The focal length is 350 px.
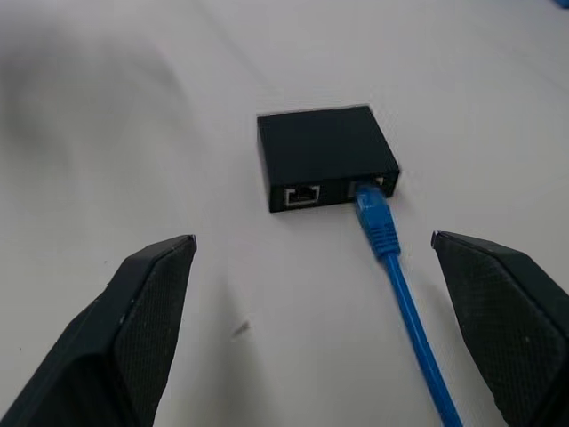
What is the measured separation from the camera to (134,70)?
0.221m

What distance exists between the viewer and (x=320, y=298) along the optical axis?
12.7 centimetres

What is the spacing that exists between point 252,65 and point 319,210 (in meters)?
0.124

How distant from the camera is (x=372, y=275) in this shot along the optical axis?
133 mm

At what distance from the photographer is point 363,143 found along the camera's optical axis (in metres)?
0.152

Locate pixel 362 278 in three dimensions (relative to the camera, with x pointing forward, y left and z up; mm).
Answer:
(132, -31, -25)

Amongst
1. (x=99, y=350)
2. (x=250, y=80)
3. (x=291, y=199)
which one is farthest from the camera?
(x=250, y=80)

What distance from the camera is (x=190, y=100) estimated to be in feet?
0.665

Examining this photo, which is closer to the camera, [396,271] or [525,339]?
[525,339]

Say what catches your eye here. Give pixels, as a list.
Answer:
- blue Ethernet cable [391, 258]

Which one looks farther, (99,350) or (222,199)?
(222,199)

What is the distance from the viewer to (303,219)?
150 mm

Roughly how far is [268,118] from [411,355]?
112 millimetres

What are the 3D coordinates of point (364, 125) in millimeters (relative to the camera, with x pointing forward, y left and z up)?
(160, -39, 40)

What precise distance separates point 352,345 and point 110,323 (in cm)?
8.2

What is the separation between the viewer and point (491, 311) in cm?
7.4

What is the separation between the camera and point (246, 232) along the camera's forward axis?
14.5 cm

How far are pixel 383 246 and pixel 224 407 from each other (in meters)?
0.077
